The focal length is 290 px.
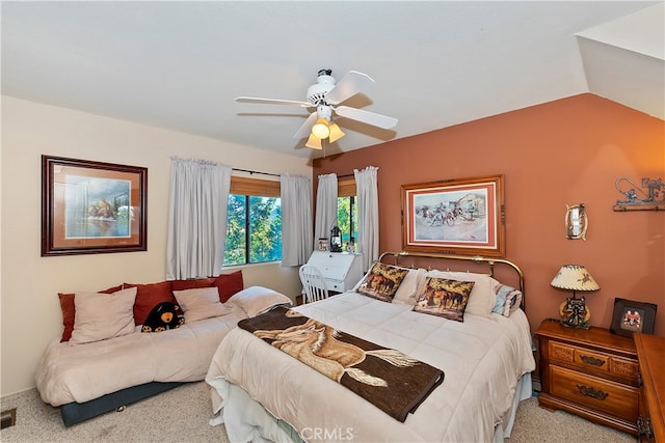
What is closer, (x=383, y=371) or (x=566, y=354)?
(x=383, y=371)

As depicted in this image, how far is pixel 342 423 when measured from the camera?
52.1 inches

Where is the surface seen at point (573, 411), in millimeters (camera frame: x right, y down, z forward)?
(1806, 1428, 2150)

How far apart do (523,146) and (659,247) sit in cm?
125

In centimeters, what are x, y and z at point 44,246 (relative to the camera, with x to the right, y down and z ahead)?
(-266, 23, 264)

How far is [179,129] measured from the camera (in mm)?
3326

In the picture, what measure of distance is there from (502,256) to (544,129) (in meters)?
1.25

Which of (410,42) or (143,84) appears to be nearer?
(410,42)

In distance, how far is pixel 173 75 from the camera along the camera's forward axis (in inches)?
83.5

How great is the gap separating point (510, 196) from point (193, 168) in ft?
11.6

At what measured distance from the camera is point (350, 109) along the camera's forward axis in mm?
2061

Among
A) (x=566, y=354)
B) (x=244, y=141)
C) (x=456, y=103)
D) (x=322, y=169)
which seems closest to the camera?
(x=566, y=354)

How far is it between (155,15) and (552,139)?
3.12m

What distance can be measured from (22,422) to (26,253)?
4.47 ft

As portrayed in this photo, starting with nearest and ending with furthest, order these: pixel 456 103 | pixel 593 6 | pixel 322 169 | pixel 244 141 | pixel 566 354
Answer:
pixel 593 6 < pixel 566 354 < pixel 456 103 < pixel 244 141 < pixel 322 169

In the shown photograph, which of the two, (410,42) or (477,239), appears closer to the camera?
(410,42)

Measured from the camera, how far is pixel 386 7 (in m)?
1.46

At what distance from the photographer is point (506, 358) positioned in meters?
1.89

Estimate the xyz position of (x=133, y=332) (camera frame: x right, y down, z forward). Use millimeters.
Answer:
(-1927, 1077, 2773)

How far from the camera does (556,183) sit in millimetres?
2561

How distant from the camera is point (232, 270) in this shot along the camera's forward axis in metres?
3.92

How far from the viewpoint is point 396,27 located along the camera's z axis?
1.61m

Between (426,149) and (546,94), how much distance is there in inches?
48.2
